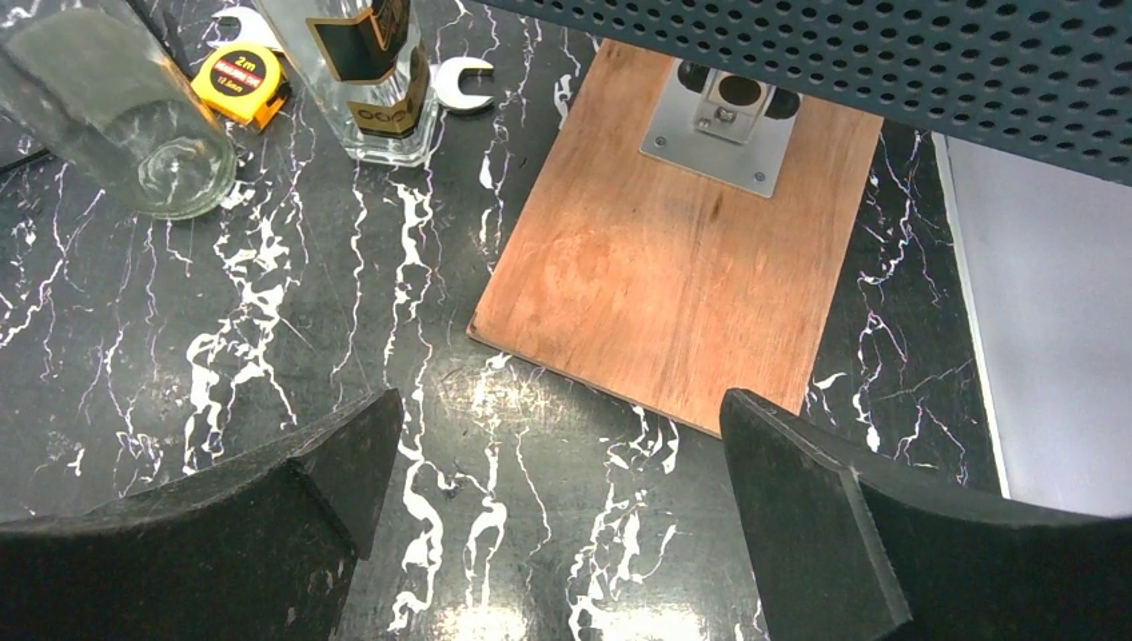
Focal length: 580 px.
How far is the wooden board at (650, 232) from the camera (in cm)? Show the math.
True size ≈ 21.7 cm
Edge pixels: (531, 197), (833, 286)
Size in the image = √((833 - 531)² + (286 - 197)²) = 315 px
Depth = focal length × true size / size in the image = 580 × 21.7 / 315 = 40.0 cm
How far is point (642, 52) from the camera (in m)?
0.44
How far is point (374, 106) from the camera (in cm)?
34.9
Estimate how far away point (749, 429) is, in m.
0.13
